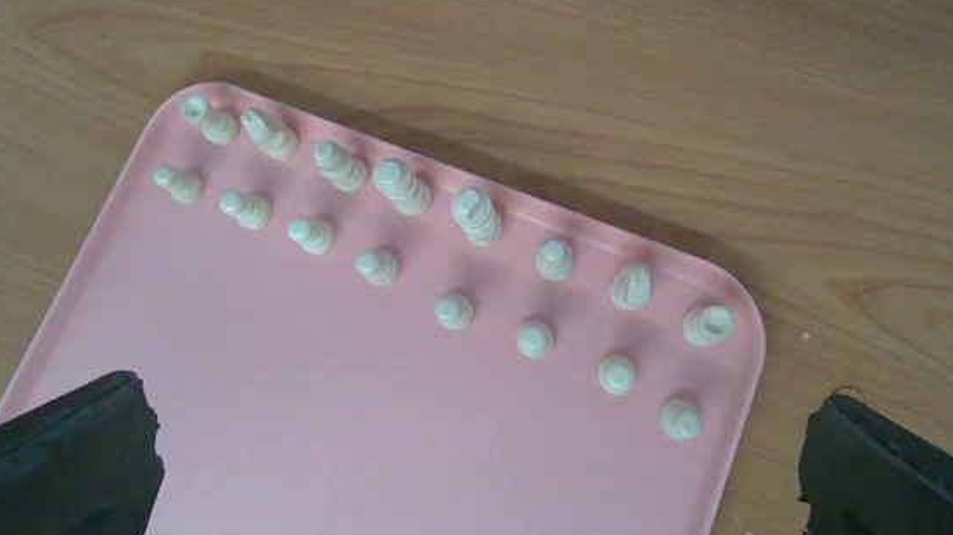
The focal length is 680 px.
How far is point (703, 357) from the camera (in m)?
0.288
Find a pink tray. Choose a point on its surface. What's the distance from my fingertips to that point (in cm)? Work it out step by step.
Where the fingertips would meet: pixel (483, 424), depth: about 9.5 cm
Pink tray: pixel (358, 452), depth: about 29.5 cm
Ahead = object depth - fingertip depth = 29.5 - 9.5 = 20.0 cm
Right of the fingertips: about -5.2 cm
Down from the fingertips: about 8.3 cm
Straight-line distance = sqrt(ahead^2 + right^2 + down^2) = sqrt(20.0^2 + (-5.2)^2 + 8.3^2) = 22.3 cm
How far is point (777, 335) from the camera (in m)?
0.289
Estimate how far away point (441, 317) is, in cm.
29.9
